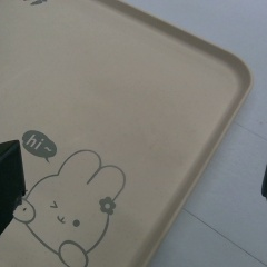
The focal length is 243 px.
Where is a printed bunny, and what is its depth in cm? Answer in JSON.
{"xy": [75, 215], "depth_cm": 16.9}
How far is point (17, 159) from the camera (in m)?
0.08
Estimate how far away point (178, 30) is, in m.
0.26
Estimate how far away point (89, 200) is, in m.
0.17
